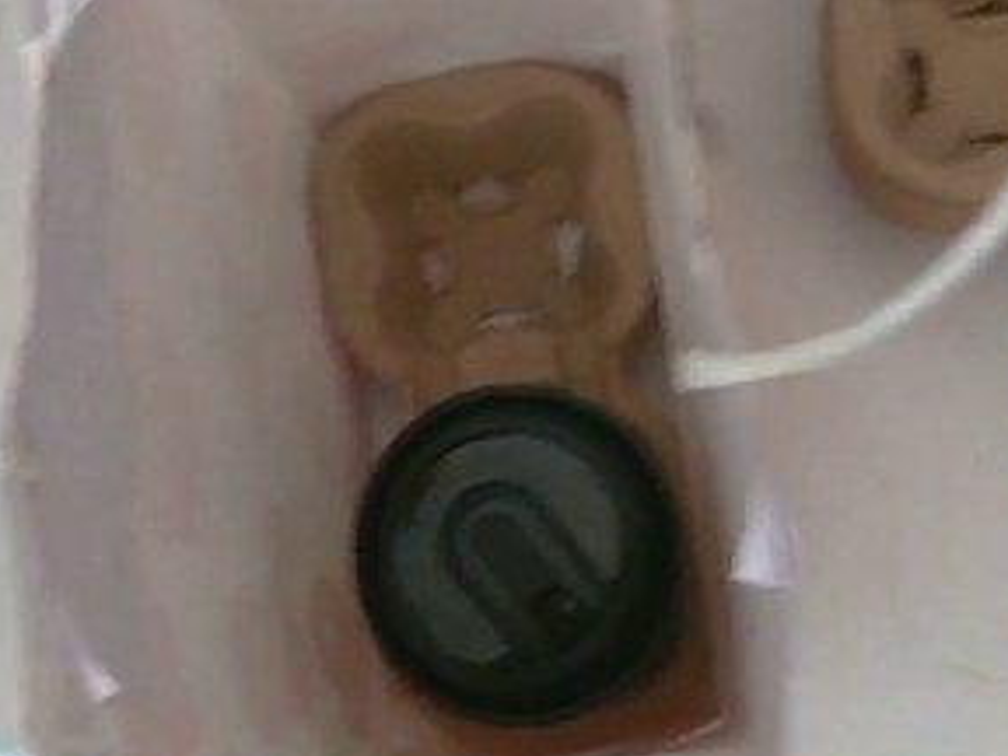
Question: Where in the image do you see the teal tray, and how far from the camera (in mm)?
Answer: No teal tray in view

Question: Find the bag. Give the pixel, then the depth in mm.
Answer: (211, 43), 368 millimeters

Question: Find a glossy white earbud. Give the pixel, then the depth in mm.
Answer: No glossy white earbud in view

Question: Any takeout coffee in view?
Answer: Yes

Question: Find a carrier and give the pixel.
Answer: (488, 222)

